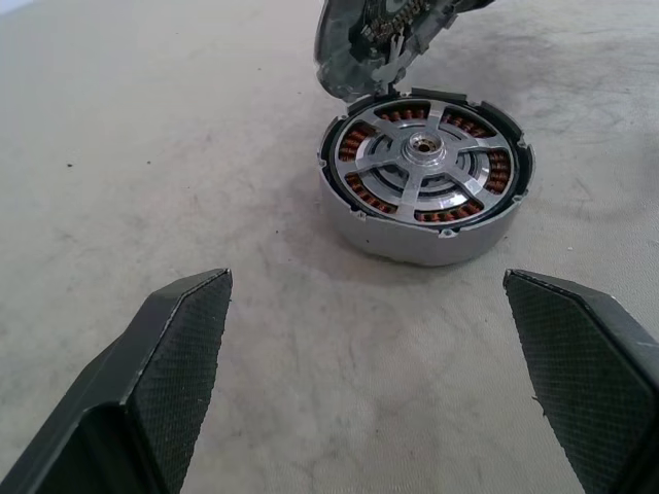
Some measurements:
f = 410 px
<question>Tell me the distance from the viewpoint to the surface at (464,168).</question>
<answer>About 17.8 cm.</answer>
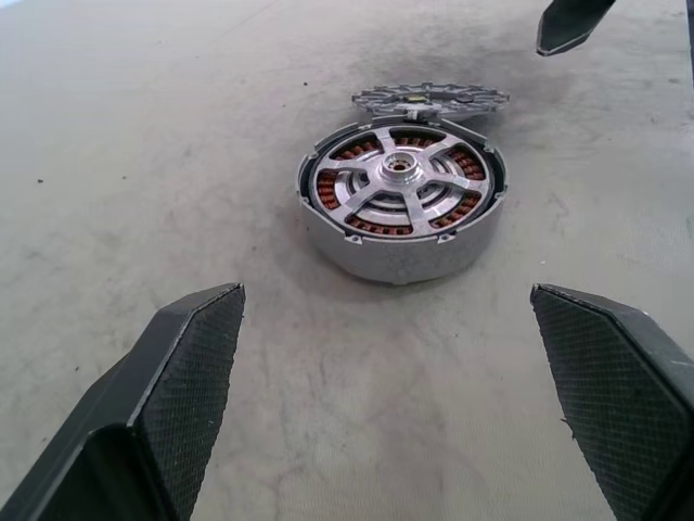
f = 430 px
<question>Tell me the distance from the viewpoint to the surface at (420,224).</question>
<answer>About 17.0 cm.</answer>
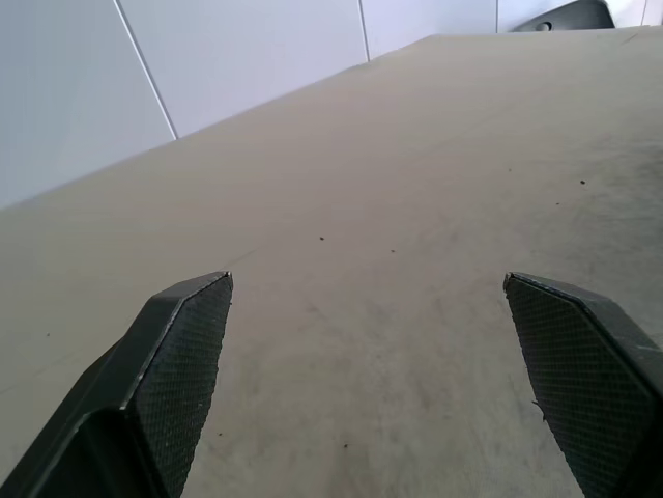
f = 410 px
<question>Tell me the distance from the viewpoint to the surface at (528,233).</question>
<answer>About 24.8 cm.</answer>
